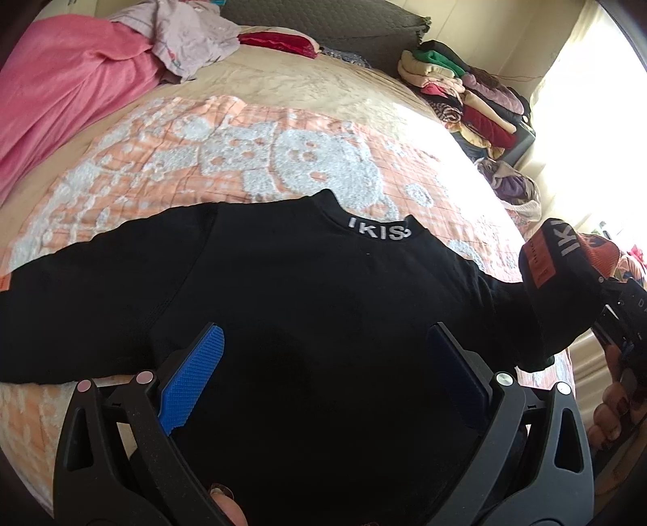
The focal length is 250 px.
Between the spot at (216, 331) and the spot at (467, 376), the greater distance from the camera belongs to the spot at (216, 331).
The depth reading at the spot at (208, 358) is 92mm.
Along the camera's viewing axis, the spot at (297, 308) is 207mm out.
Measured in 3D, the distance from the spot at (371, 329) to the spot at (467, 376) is 149mm.
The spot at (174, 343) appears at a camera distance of 148mm.
